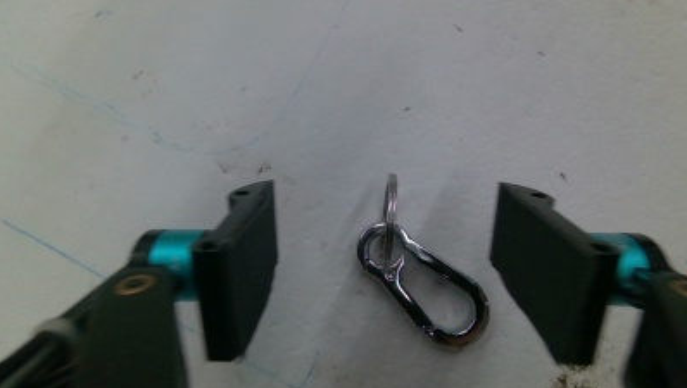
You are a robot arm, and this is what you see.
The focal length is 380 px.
What's the distance from my viewpoint to the point at (178, 199) in inches? Format: JSON
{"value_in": 5.4}

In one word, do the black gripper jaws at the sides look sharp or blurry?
Blurry

Depth-wise, the clip at (423, 281) or the point at (44, 368): which comes first? Format: JSON
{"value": "point at (44, 368)"}

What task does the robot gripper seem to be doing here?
It seems to be lining up its open jaws to grasp the small metal item on the white surface.

Say the depth of the point at (522, 299). Measure in inches. Format: JSON
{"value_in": 3.4}

Along the viewing direction, how far away is the point at (182, 166) in inches? Format: JSON
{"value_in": 5.5}

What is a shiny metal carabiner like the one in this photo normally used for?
It is used to quickly attach or hook things together, such as keys or straps.

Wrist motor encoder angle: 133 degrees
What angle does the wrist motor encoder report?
133 degrees

